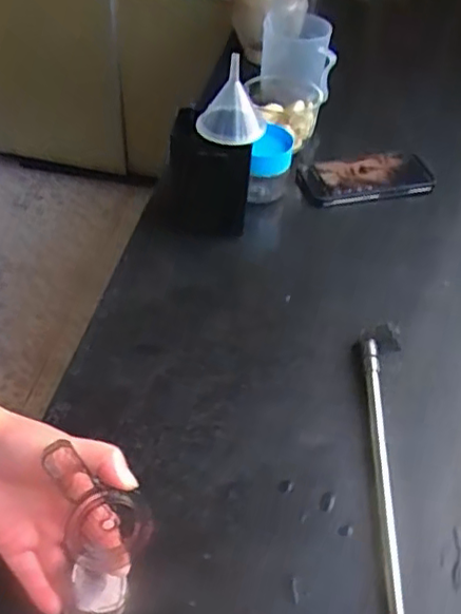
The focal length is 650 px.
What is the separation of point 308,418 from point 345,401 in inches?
1.75

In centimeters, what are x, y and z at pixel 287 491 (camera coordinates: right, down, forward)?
(4.6, 15.0, 52.1)

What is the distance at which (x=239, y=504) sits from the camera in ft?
1.689

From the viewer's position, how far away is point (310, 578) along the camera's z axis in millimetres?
482

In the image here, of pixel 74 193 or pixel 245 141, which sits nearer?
pixel 245 141

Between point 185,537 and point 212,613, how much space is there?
0.061 m

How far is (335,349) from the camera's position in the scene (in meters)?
0.642

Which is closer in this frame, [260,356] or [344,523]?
[344,523]

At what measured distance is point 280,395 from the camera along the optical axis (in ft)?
1.967

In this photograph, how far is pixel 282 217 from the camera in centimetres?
83.4

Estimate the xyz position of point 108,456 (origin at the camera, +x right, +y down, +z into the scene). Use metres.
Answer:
(-0.078, 0.096, 0.410)

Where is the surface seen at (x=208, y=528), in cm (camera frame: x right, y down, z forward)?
(-1.8, 17.5, 50.5)

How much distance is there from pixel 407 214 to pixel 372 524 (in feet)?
1.428

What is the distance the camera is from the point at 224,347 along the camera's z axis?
64.9 cm

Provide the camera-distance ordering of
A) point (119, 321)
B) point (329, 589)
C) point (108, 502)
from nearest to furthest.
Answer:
point (108, 502) → point (329, 589) → point (119, 321)

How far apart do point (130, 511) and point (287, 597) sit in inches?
5.76

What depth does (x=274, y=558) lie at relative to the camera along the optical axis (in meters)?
0.489

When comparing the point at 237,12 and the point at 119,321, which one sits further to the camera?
the point at 237,12

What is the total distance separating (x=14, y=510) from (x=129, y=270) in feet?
1.113

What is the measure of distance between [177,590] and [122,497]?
0.353 feet

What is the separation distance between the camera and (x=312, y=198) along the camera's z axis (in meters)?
0.835

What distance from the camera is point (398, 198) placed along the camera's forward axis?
83.1 cm

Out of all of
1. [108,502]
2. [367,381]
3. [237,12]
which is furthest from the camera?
[237,12]
